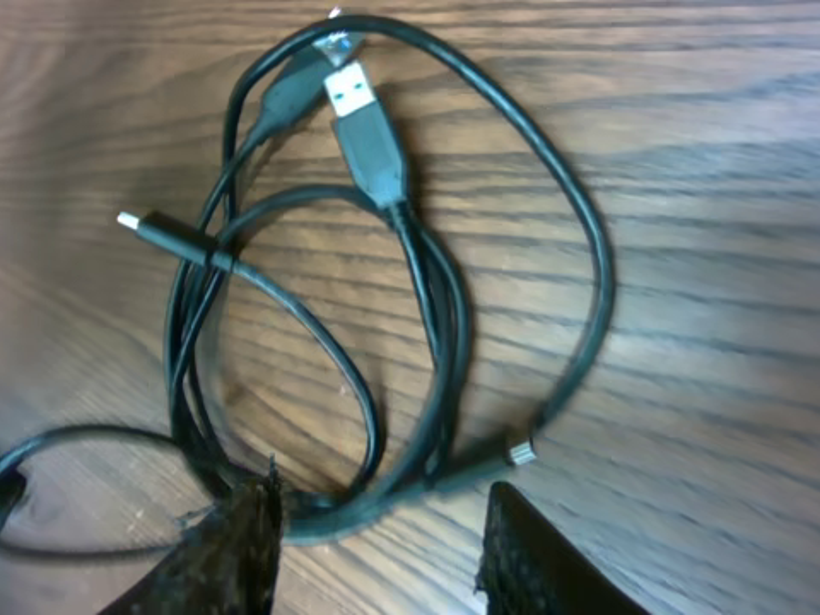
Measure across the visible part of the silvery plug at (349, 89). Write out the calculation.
Real span: about 1.2 cm
Endpoints: (330, 99), (368, 80)
Span in the image = sqrt((368 - 330)^2 + (99 - 80)^2) = 42 px
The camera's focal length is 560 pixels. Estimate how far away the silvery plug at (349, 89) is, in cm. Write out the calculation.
Distance from the camera = focal length * real span / span in the image = 560 * 1.2 / 42 = 16.0 cm
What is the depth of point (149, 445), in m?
0.24
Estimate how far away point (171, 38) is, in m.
0.23
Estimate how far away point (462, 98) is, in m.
0.15
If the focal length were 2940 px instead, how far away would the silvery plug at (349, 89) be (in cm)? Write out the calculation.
Distance from the camera = focal length * real span / span in the image = 2940 * 1.2 / 42 = 84.0 cm
